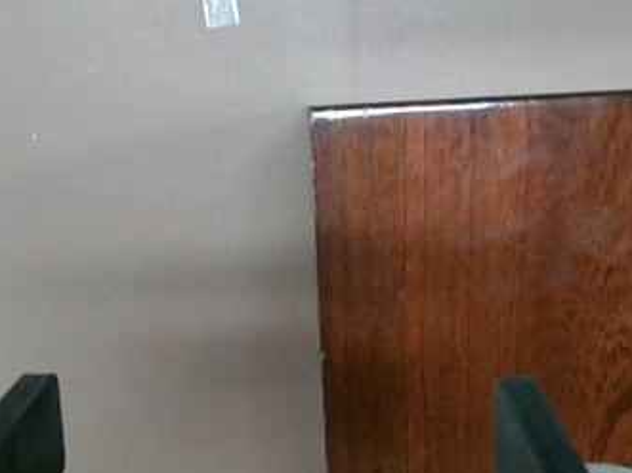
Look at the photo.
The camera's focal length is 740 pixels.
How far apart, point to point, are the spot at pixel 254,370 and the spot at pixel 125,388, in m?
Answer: 0.097 m.
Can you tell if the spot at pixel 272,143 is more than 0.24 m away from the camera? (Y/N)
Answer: Y.
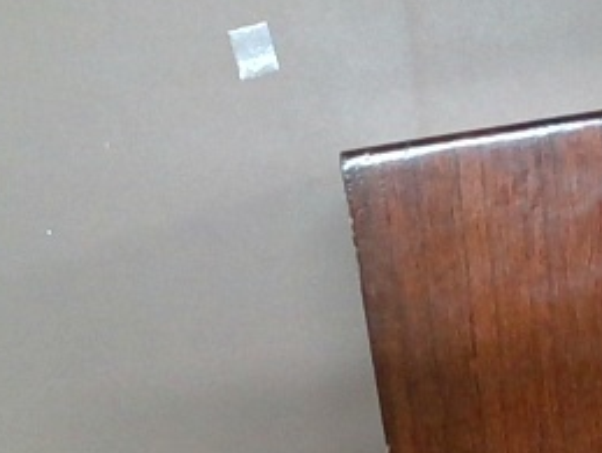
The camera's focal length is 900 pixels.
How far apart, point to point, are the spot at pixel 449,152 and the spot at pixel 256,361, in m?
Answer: 0.261 m.
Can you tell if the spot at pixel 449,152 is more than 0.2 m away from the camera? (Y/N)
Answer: Y.
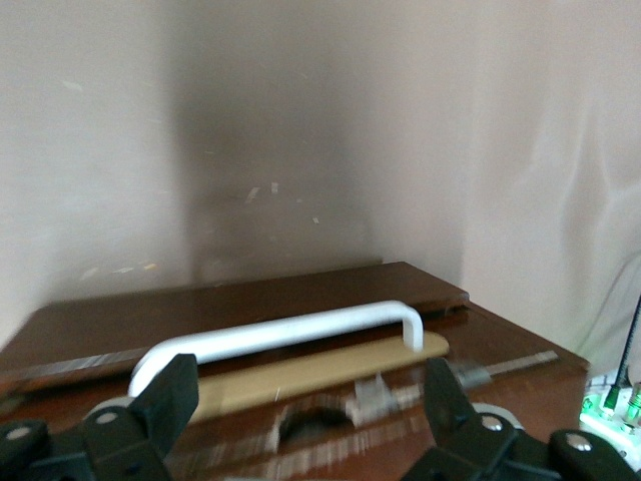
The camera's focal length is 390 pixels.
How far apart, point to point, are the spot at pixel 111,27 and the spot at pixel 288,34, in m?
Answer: 0.134 m.
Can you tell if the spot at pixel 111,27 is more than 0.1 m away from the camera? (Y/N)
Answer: Y.
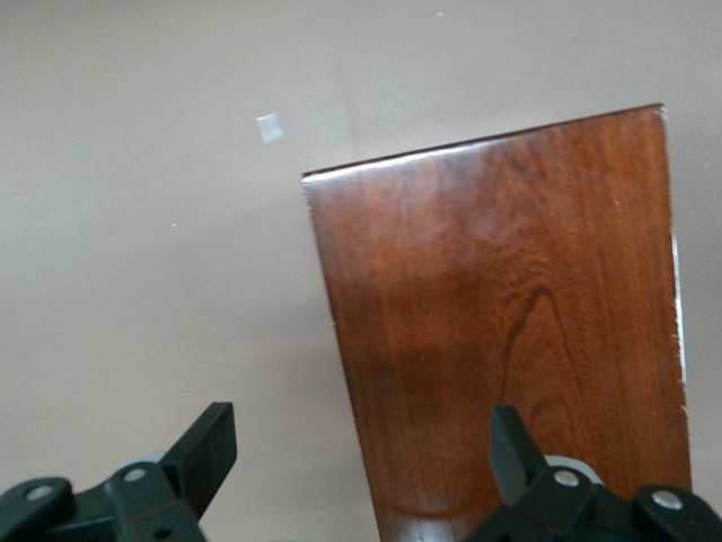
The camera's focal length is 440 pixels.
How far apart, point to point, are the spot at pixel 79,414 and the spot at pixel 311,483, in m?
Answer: 0.319 m.
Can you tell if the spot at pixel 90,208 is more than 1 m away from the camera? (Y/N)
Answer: N.
